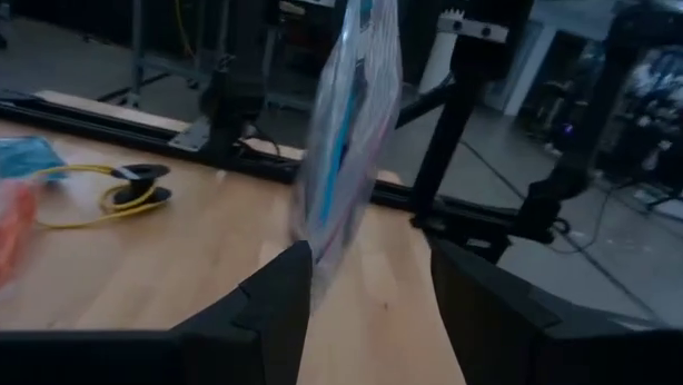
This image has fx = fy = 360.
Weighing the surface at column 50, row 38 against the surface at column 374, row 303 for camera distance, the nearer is the surface at column 374, row 303.
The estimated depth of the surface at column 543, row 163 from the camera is 13.9 feet.
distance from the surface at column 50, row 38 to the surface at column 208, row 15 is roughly 6.0 feet
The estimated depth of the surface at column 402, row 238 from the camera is 1.8 feet.
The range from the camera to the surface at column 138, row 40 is 8.1 feet.
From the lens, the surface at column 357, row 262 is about 1.5 feet away.
